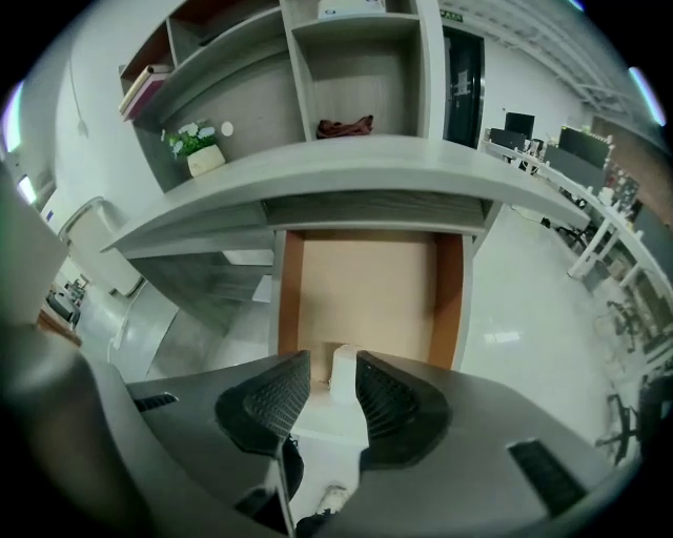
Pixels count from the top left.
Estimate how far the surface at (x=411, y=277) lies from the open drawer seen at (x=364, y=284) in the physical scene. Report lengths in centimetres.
About 5.3 centimetres
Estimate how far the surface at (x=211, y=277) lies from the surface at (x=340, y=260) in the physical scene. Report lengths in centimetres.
About 73.2 centimetres
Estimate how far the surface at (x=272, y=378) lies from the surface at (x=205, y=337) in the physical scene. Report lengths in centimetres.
About 87.5 centimetres
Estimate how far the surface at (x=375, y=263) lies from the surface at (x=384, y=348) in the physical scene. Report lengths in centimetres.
About 9.6 centimetres
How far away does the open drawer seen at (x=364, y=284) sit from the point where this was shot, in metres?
About 0.175 metres
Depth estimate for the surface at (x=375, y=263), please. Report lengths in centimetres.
About 17.4 centimetres
